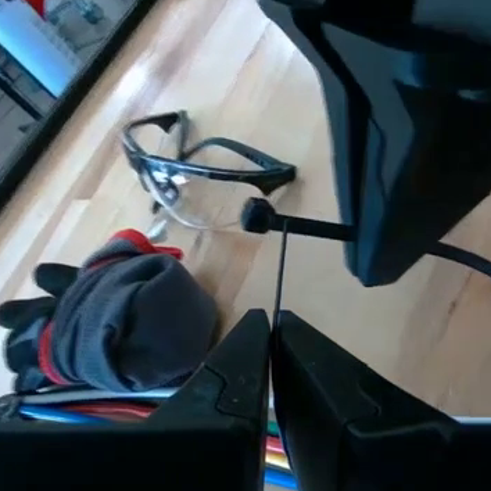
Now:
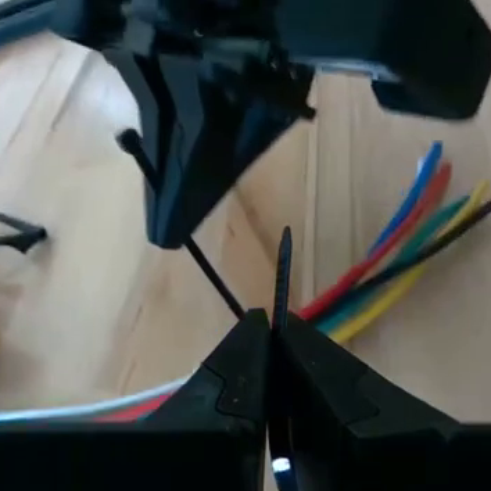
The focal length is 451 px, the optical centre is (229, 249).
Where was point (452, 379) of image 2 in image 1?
out of view
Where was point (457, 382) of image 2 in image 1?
out of view
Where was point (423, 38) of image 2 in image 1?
moved
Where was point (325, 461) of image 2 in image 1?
on the gripper
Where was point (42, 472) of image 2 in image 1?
on the gripper
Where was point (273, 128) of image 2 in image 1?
moved
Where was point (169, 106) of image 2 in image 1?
moved
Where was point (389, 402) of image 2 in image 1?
on the gripper
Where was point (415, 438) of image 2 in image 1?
on the gripper
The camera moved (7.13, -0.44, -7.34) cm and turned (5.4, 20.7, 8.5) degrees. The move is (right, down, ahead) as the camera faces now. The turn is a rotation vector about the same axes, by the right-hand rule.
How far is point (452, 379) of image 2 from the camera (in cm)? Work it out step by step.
Match in image 1: out of view, so can't triangulate
Depth by eye ~ 17.5 cm
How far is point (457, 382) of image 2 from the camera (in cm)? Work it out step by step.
Match in image 1: out of view, so can't triangulate
Depth by eye ~ 17.5 cm
